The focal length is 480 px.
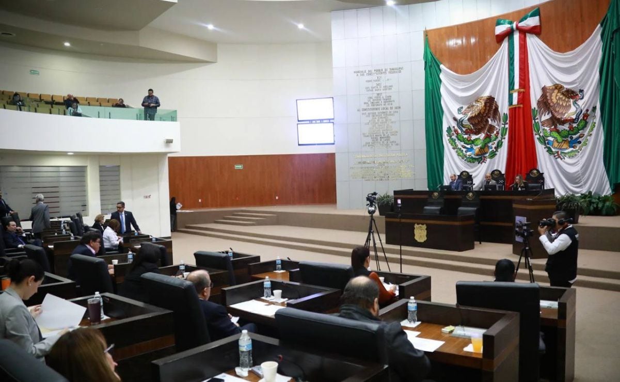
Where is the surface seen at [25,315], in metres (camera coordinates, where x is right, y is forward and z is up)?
(-1.66, 2.79, -0.72)

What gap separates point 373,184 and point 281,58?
6788 millimetres

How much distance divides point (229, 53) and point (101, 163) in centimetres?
693

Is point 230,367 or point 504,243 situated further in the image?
point 504,243

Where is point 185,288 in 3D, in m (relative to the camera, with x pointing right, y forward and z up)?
(-0.84, 3.23, -0.66)

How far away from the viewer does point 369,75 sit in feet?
48.1

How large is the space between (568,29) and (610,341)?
343 inches

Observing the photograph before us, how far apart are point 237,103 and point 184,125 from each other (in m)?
2.14

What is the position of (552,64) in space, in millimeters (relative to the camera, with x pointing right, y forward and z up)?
(5646, 11164, 2943)

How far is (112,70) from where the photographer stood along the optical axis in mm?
16391

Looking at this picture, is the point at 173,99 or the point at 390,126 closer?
the point at 390,126

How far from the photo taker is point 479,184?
12.8m

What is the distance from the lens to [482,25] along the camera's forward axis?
1256 cm

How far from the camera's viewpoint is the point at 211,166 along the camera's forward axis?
17844 millimetres

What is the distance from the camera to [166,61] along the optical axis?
17.3m

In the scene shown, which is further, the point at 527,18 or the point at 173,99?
the point at 173,99

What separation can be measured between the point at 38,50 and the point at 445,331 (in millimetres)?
15950

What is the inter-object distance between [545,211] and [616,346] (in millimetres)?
3246

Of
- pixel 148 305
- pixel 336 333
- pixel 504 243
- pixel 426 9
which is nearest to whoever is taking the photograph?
pixel 336 333

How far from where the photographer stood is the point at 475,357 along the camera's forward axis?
2768 mm

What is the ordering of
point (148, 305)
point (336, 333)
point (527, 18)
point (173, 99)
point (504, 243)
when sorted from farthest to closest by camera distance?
point (173, 99) > point (527, 18) > point (504, 243) > point (148, 305) > point (336, 333)

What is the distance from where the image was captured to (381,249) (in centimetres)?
942

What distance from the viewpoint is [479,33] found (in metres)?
12.7
